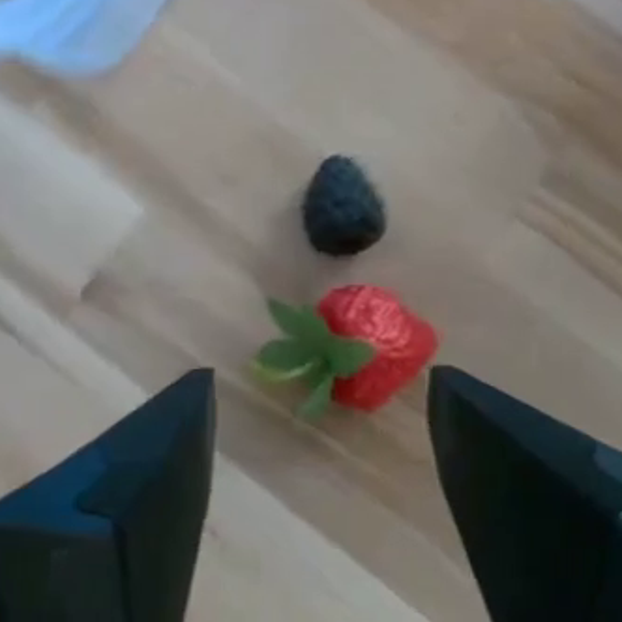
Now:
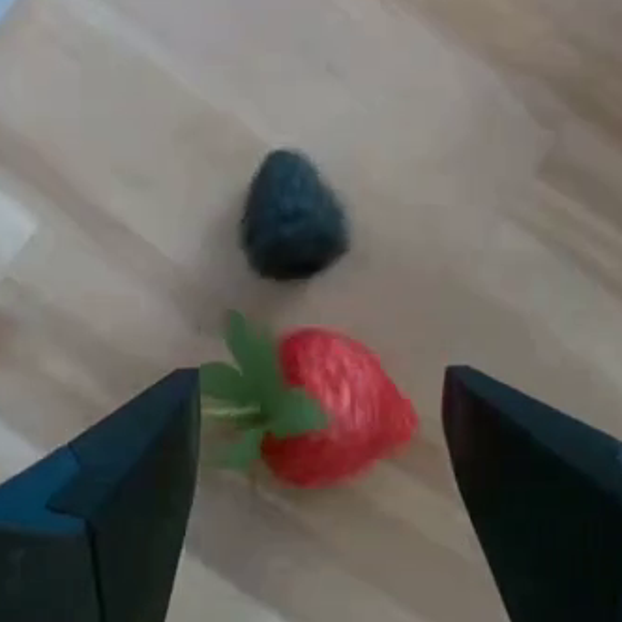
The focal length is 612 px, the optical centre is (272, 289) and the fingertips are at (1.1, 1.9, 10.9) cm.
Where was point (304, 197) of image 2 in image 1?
[352, 191]
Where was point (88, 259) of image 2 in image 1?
[182, 235]
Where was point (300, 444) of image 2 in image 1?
[350, 381]
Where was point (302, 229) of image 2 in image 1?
[350, 214]
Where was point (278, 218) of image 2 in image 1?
[331, 205]
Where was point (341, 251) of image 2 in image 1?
[381, 234]
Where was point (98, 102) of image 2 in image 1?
[194, 115]
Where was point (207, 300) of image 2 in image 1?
[272, 270]
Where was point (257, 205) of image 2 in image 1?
[315, 196]
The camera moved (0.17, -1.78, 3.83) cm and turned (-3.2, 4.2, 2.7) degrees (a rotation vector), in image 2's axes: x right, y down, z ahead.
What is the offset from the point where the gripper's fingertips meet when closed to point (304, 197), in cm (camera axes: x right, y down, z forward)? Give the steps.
Same point in image 1: (352, 191)
Lens distortion: small
Without the rotation = (352, 191) rotated by (3.2, -4.2, -2.7) degrees = (302, 154)
Shift in y = 154 - 197 = -43 px
Pixels from centre = 154 - 289 = -135 px
Depth = (focal length * move down - pixels from centre * move ahead) / shift = (612 * (-1.78) - (-135) * 3.83) / (-43) = (-1089.36 - (-517.05)) / (-43) = -572.31 / (-43) = 13.3 cm
Right of the camera = (x - centre x) * depth / focal length = (304 - 272) * 13.3 / 612 = 0.7 cm
Down from the camera = (y - centre y) * depth / focal length = (197 - 289) * 13.3 / 612 = -2.0 cm
From the fingertips = (right, down, depth) - fingertips = (0.7, -2.0, 13.3) - (1.1, 1.9, 10.9) = (-0.4, -3.9, 2.4) cm
Is that point where the fingertips would close? no
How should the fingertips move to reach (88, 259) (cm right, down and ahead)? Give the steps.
Same point in image 1: (182, 235)
Lens distortion: small
Without the rotation = (182, 235) rotated by (3.2, -4.2, -2.7) degrees = (132, 205)
Shift in y = 205 - 259 = -54 px
Pixels from centre = 205 - 289 = -84 px
Depth = (focal length * move down - pixels from centre * move ahead) / shift = (612 * (-1.78) - (-84) * 3.83) / (-54) = (-1089.36 - (-321.72)) / (-54) = -767.64 / (-54) = 14.2 cm
Right of the camera = (x - centre x) * depth / focal length = (88 - 272) * 14.2 / 612 = -4.3 cm
Down from the camera = (y - centre y) * depth / focal length = (259 - 289) * 14.2 / 612 = -0.7 cm
From the fingertips = (right, down, depth) - fingertips = (-4.3, -0.7, 14.2) - (1.1, 1.9, 10.9) = (-5.4, -2.6, 3.3) cm
Is that point where the fingertips would close? no
